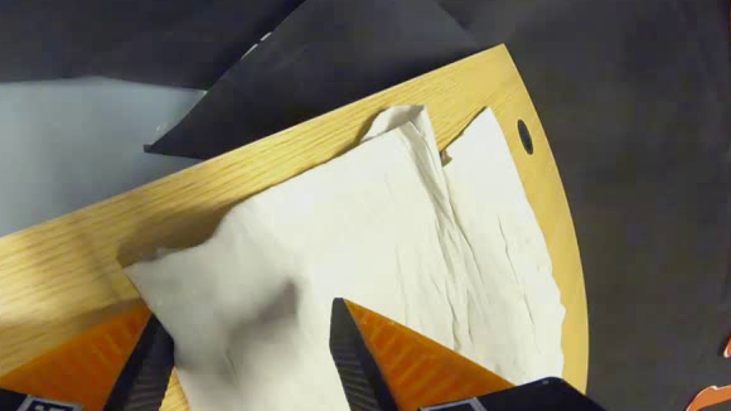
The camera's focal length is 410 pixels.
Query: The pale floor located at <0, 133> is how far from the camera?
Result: ~572 millimeters
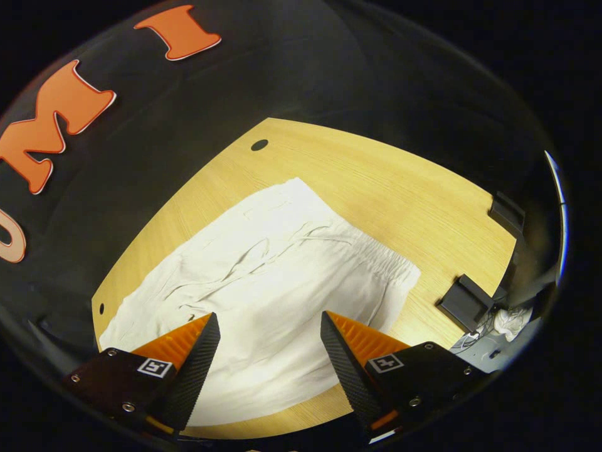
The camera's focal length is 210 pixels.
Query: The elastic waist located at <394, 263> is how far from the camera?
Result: ~240 millimeters
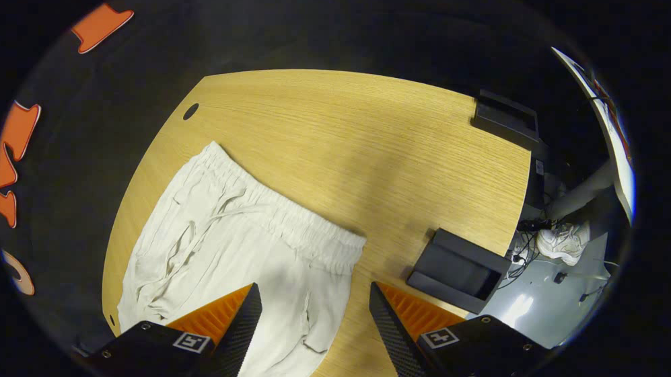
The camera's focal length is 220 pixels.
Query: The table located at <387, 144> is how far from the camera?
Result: ~216 millimeters
